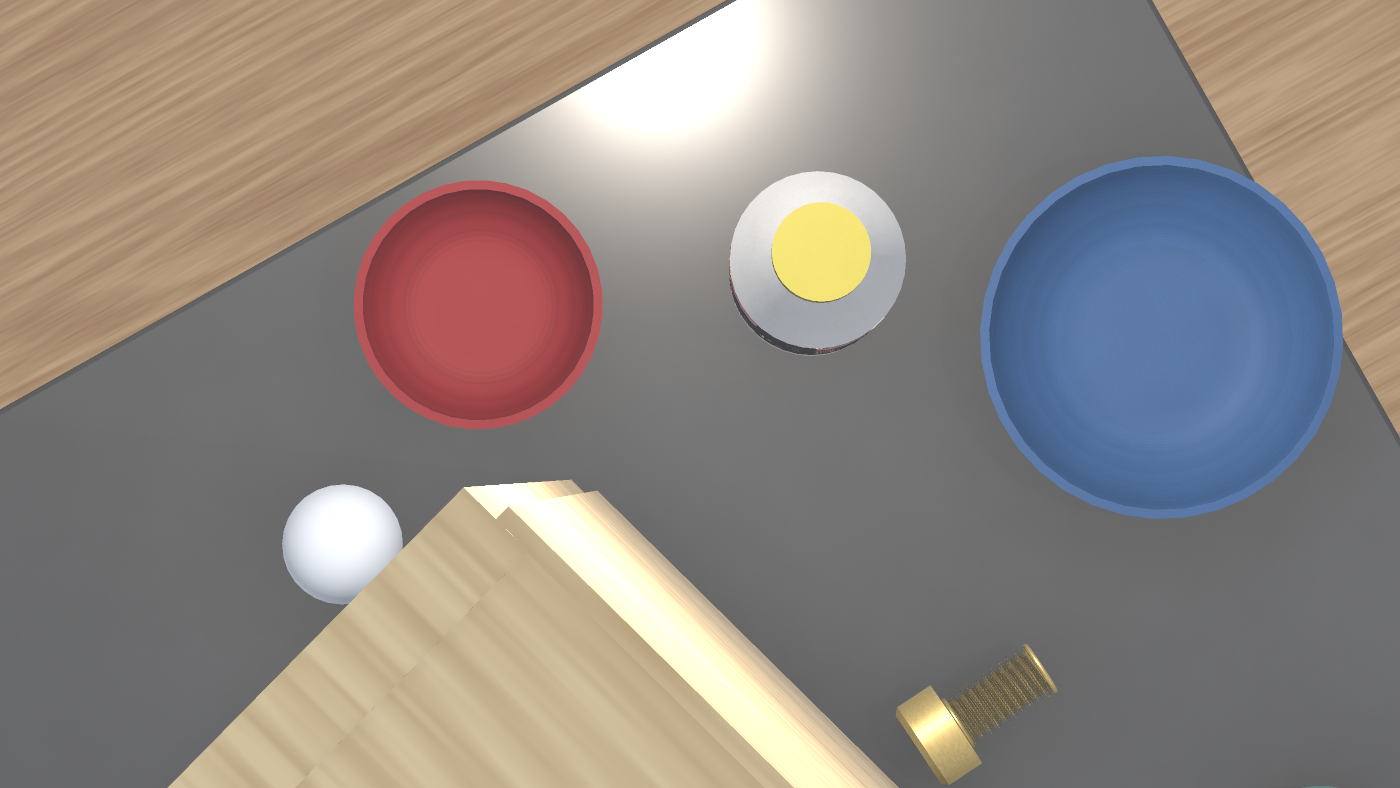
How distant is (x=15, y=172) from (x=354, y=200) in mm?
173

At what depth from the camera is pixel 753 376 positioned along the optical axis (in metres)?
1.565

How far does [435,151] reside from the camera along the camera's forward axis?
236.6 centimetres

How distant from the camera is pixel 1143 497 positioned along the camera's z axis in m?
1.543

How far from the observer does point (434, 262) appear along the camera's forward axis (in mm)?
1562

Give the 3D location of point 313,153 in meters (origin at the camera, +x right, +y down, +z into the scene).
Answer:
(-0.196, -0.122, 2.366)

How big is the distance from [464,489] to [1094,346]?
2.235 feet

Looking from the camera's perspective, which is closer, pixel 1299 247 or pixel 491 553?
pixel 491 553

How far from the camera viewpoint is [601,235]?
1566mm

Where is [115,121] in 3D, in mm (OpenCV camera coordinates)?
(-297, -139, 2366)

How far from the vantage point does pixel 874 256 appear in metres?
1.430

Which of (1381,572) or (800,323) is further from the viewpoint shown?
(1381,572)

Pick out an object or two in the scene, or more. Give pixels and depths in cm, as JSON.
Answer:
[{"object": "bowl", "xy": [478, 304], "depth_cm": 156.1}, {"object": "ball", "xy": [340, 541], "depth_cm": 152.4}]

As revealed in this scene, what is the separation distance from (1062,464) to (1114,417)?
0.029 meters

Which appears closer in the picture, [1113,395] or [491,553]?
[491,553]

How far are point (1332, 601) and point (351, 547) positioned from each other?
1.080 ft

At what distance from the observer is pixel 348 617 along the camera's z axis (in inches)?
35.56

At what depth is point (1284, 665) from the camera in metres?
1.562
